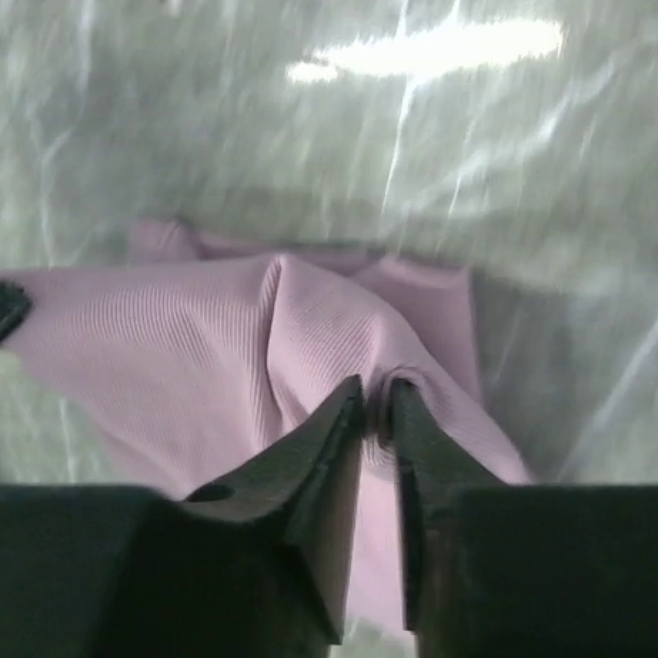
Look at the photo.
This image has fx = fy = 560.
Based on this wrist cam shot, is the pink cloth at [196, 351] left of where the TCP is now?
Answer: yes
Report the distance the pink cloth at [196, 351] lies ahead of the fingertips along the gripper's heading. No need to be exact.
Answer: 4cm
